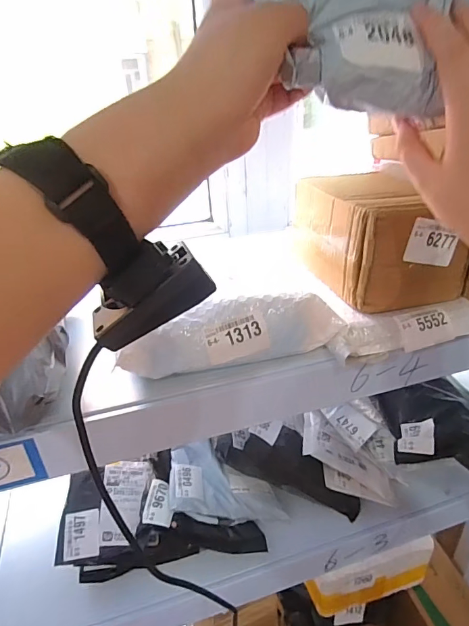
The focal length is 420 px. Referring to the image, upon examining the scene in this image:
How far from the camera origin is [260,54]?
22.5cm

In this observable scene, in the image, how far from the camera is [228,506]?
560 millimetres

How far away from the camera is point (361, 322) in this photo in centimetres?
40.0

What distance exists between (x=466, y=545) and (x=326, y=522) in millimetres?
353

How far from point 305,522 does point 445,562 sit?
0.361 meters

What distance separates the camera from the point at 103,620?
0.494m

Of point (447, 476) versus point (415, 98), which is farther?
point (447, 476)

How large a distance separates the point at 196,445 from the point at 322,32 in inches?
20.16

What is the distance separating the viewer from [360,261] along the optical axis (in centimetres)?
39.8

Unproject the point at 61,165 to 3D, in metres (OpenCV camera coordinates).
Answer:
(-0.078, -0.066, 0.197)

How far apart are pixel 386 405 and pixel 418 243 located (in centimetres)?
26.3

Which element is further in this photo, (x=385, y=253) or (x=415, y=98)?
(x=385, y=253)

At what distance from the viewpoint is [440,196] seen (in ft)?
0.942

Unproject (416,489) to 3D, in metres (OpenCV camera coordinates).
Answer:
(0.272, 0.265, 0.612)

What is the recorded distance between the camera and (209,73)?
0.215 meters

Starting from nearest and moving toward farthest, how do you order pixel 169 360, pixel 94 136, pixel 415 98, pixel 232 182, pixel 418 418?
pixel 94 136, pixel 415 98, pixel 169 360, pixel 418 418, pixel 232 182

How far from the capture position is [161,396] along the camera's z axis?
1.223 feet

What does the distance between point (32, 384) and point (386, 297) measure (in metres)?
0.320

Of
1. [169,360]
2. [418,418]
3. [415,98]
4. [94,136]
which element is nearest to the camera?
[94,136]

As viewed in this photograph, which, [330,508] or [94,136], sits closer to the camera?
[94,136]

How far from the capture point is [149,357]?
1.166ft

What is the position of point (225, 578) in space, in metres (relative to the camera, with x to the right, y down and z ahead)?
(-0.012, 0.344, 0.531)

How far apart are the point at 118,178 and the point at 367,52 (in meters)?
0.178
